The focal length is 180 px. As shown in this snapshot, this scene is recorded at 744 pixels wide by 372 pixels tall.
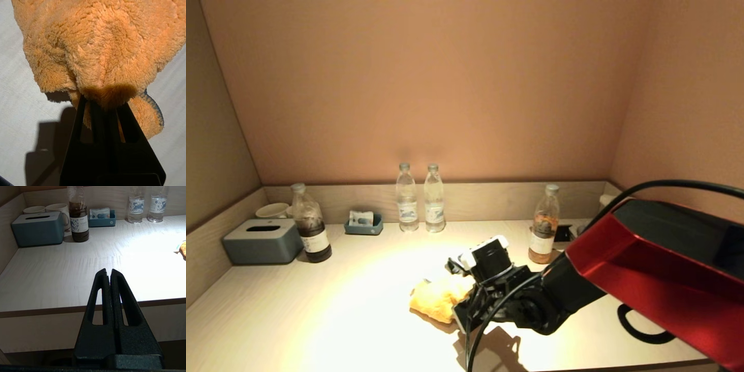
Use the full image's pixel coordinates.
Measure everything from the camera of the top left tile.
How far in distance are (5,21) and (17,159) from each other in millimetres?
135

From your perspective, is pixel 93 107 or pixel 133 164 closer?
pixel 133 164

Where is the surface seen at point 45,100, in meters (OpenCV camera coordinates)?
(-0.046, 0.007, 0.176)

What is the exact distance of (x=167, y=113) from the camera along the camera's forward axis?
0.602 feet

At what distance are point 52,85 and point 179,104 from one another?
129 mm

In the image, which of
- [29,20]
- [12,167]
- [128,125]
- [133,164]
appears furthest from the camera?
[12,167]

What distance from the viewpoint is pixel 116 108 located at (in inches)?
4.02

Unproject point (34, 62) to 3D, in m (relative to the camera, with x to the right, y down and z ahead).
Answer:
(-0.041, -0.021, 0.126)

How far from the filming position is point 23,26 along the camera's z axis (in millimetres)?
147

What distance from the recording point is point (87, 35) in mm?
97

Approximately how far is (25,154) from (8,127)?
3.1 centimetres

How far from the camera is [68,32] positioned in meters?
0.101

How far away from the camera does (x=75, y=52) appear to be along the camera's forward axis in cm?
10.0

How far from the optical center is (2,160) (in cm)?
16.8

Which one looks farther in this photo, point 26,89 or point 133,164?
point 26,89

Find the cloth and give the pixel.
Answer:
[103, 45]

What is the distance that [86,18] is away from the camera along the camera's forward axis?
0.318ft

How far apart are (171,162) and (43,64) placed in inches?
5.90
